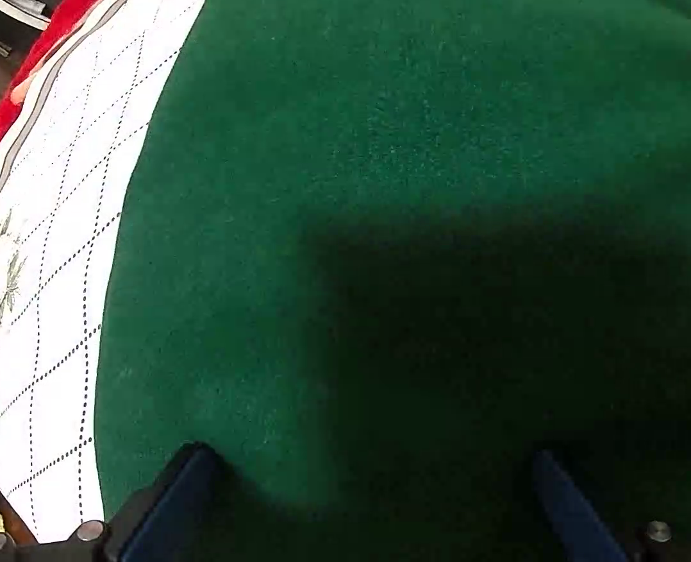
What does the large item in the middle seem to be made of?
It seems to be made of soft, velvety fabric.
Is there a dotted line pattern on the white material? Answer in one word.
Yes
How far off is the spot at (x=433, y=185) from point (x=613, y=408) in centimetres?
Looks like 8.0 centimetres.
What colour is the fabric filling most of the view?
The fabric filling most of the view is green.
